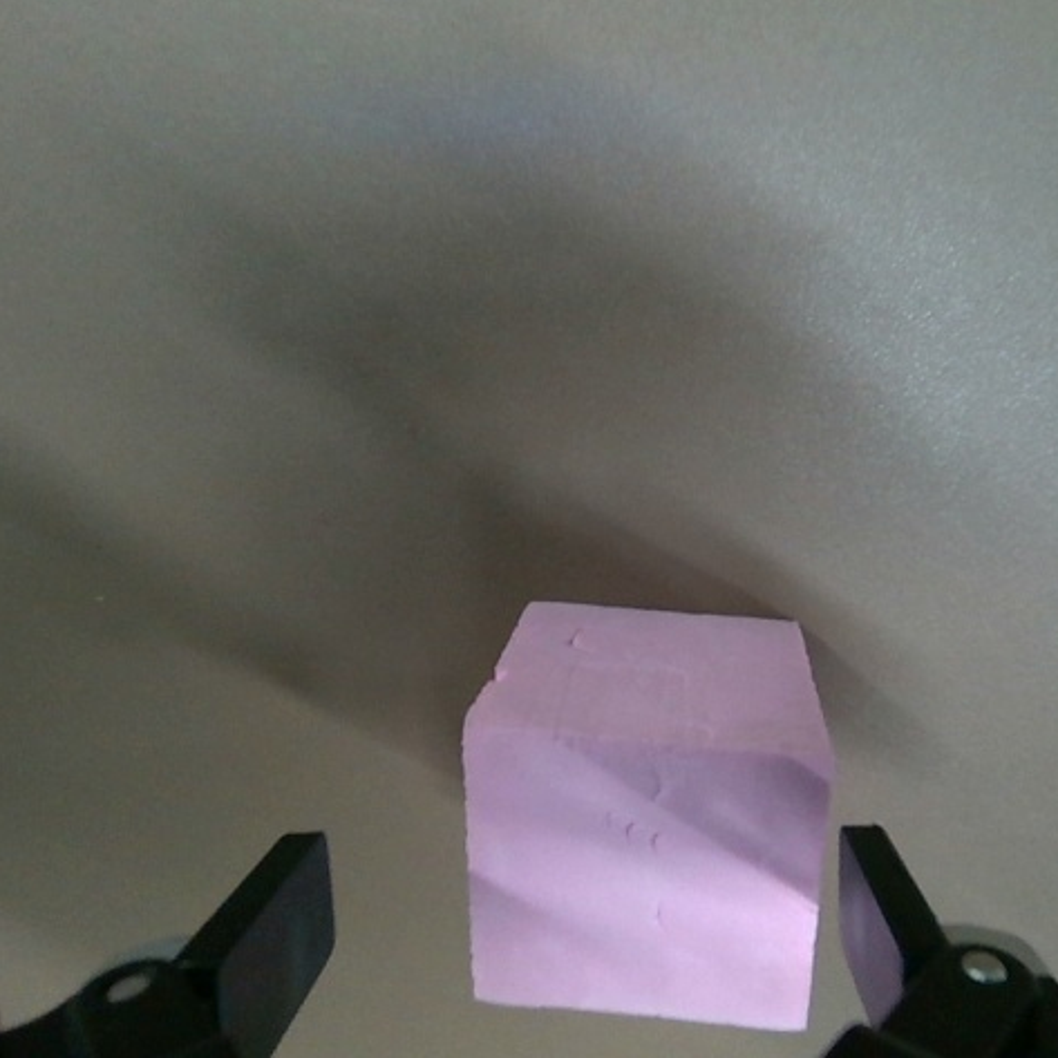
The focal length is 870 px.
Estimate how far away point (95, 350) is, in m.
0.19
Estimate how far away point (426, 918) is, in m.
0.23
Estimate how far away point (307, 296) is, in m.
0.19
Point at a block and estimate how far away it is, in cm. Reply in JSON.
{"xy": [647, 750], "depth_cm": 14.3}
